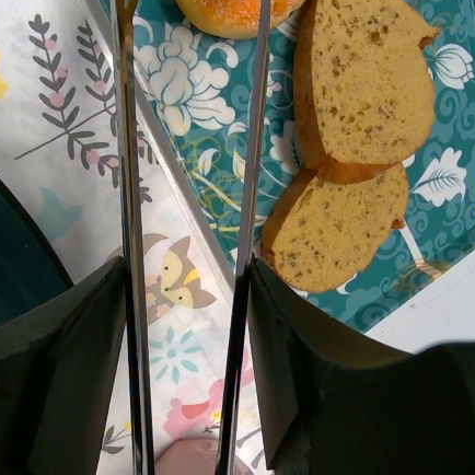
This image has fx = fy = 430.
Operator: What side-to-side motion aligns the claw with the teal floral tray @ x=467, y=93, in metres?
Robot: right: 0.207
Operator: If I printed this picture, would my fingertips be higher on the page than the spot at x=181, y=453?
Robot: yes
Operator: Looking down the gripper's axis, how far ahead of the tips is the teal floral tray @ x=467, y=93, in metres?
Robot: 0.201
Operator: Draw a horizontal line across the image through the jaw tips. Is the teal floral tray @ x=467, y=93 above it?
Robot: yes
